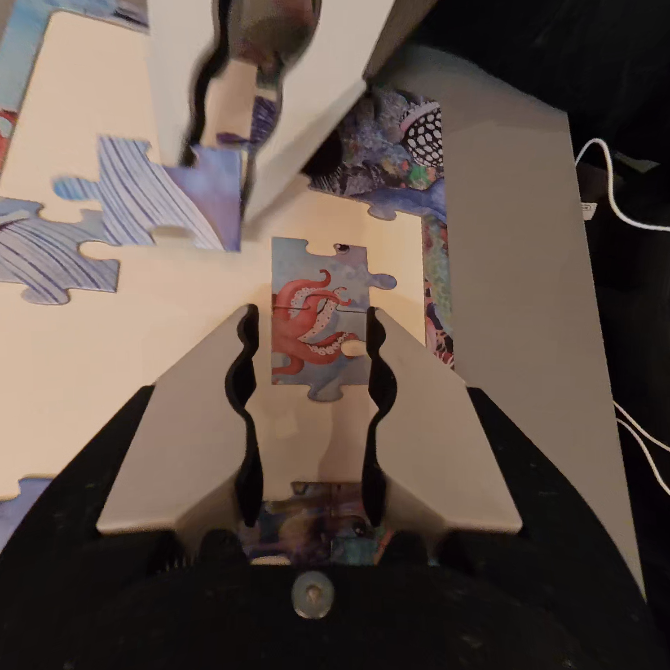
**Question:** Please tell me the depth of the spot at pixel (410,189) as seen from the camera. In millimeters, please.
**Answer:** 204 mm.

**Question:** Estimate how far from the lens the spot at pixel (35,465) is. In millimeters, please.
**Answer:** 119 mm.

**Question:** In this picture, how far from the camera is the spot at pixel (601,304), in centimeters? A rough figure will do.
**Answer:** 23 cm.

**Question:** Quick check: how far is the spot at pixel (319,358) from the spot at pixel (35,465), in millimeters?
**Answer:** 111 mm.

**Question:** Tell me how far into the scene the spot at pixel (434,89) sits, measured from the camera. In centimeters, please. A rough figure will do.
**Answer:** 23 cm.

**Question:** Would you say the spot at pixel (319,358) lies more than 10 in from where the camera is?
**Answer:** No.

